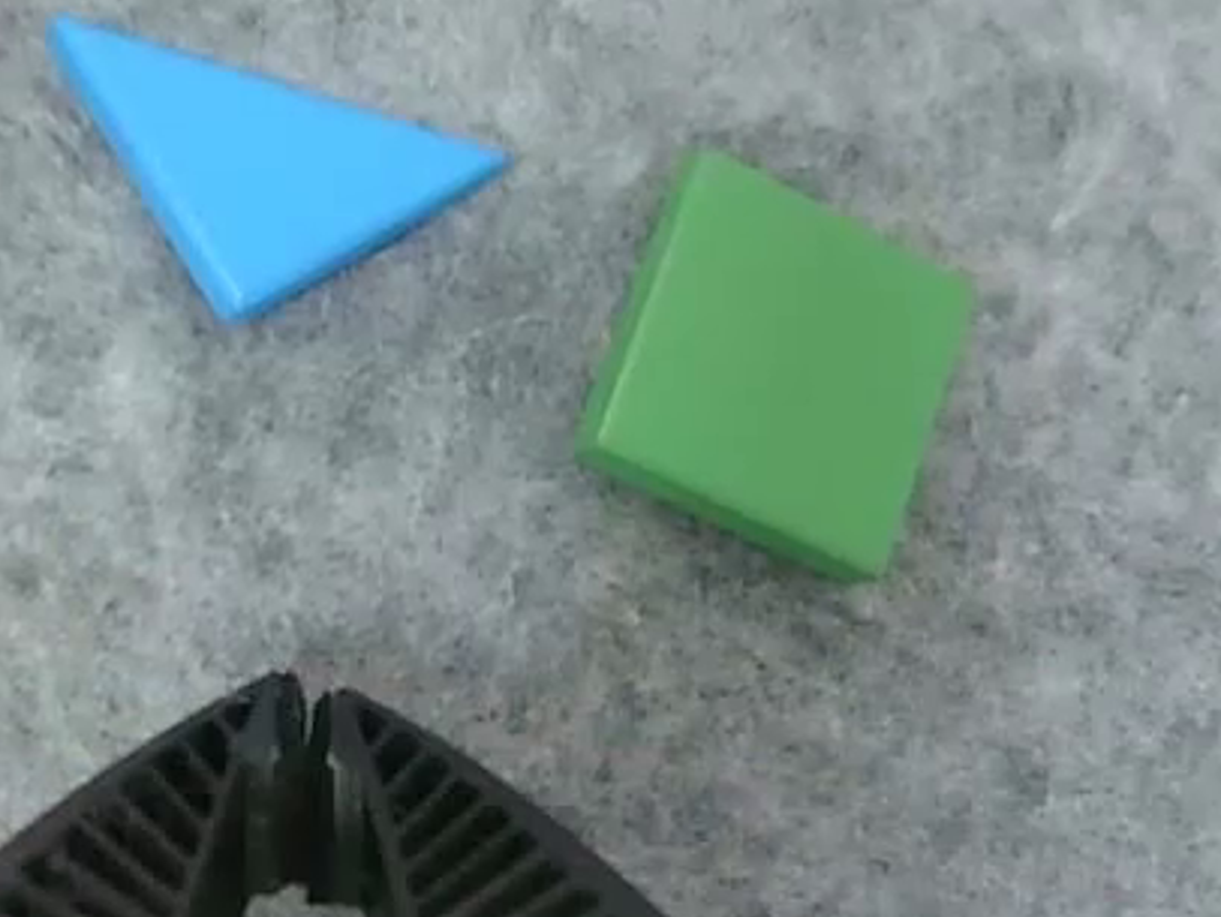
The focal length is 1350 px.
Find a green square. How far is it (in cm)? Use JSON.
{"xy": [780, 365], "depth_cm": 14.4}
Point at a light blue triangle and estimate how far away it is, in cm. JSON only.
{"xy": [269, 175], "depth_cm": 13.7}
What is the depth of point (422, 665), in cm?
14.3
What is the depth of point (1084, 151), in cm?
16.7
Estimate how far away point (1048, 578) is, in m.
0.16
